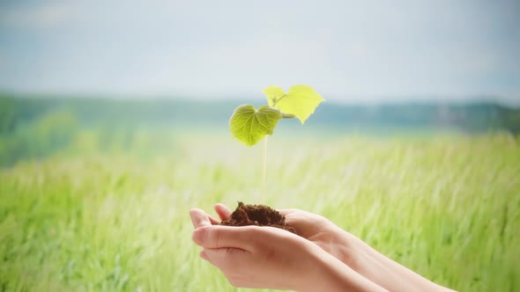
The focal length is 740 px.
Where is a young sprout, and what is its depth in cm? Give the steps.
Position in the image: (271, 116)
Opposite edges: (240, 141), (311, 87)
Apparent size = sqrt((311 - 240)**2 + (141 - 87)**2) = 89 px
Actual size ~ 10.2 cm
Depth = focal length * actual size / apparent size = 740 * 10.2 / 89 = 84.8 cm
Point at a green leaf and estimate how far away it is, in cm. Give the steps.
Position in the image: (298, 101)
Opposite edges: (268, 98), (324, 100)
Apparent size = sqrt((324 - 268)**2 + (100 - 98)**2) = 56 px
Actual size ~ 6.6 cm
Depth = focal length * actual size / apparent size = 740 * 6.6 / 56 = 87.2 cm
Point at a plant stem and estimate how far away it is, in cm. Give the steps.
Position in the image: (263, 169)
Opposite edges: (259, 202), (266, 135)
Apparent size = sqrt((266 - 259)**2 + (202 - 135)**2) = 67 px
Actual size ~ 7.8 cm
Depth = focal length * actual size / apparent size = 740 * 7.8 / 67 = 86.1 cm
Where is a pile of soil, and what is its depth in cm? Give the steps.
Position in the image: (257, 217)
Opposite edges: (222, 221), (295, 229)
Apparent size = sqrt((295 - 222)**2 + (229 - 221)**2) = 73 px
Actual size ~ 8.5 cm
Depth = focal length * actual size / apparent size = 740 * 8.5 / 73 = 86.2 cm
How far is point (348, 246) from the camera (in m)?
0.893
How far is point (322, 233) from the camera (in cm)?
89.1
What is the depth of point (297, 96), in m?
0.877
